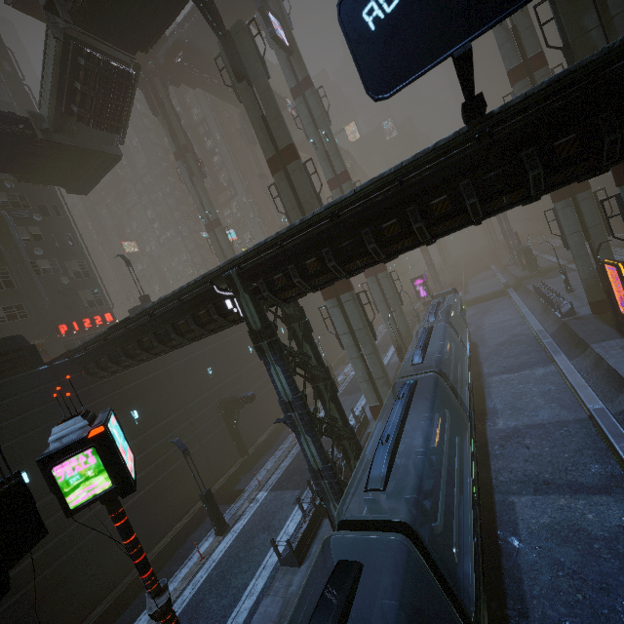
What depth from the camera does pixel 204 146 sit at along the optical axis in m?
57.4

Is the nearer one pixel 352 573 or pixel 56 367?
pixel 352 573

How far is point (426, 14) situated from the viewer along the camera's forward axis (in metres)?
5.26

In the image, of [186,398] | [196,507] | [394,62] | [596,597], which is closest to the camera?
[394,62]

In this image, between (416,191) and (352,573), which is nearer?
(352,573)

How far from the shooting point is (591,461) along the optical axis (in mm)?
13242

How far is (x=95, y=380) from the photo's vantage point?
714 inches

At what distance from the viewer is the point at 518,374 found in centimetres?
2230

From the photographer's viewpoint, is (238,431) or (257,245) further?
(238,431)

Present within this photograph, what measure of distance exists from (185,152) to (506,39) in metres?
31.4

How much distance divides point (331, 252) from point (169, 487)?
19.3 meters

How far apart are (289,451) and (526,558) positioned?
15085 millimetres

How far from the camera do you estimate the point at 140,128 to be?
62.4 m

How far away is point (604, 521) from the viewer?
35.4 ft

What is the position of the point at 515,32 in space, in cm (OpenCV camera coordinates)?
(1409, -1936, 2162)

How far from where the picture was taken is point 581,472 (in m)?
12.9

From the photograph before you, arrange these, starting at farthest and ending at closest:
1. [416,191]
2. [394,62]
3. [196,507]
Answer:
[196,507] > [416,191] > [394,62]

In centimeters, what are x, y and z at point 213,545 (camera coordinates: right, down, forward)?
(-511, 1206, 1611)

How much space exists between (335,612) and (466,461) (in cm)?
836

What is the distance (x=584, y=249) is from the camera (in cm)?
2298

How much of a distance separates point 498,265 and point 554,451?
63632mm

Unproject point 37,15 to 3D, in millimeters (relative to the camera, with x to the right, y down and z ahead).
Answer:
(-23765, -25707, 27016)

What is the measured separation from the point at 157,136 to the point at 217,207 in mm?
19366
